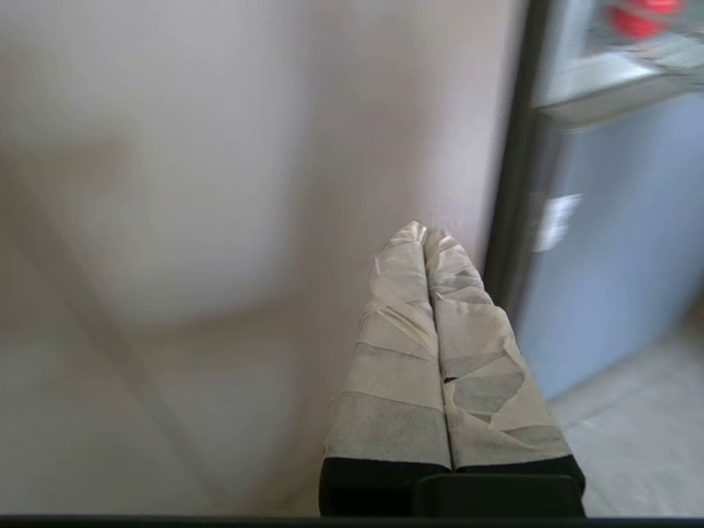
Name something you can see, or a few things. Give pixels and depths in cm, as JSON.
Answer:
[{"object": "red fruit", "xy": [636, 26], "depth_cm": 55.1}]

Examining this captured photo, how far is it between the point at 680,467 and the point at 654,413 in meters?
0.126

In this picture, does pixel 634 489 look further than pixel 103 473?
Yes

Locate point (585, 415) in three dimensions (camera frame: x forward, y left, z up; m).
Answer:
(1.093, -0.555, -0.361)

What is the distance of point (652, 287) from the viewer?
3.071 ft

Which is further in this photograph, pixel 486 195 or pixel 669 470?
pixel 669 470

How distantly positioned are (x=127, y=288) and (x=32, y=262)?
86 millimetres

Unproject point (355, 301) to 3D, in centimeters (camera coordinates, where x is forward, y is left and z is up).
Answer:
(67.4, -0.5, -5.4)

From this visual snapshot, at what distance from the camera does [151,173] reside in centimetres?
43.5

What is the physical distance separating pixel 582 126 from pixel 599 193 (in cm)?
13.2

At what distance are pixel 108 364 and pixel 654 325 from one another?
113.7 centimetres

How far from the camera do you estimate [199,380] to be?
0.634m

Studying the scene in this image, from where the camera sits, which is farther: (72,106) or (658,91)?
(658,91)

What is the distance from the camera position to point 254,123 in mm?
448

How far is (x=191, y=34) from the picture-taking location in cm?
38.1

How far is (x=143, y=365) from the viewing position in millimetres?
574

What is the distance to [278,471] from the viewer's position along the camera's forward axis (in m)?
0.908

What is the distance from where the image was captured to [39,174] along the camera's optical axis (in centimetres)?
39.5
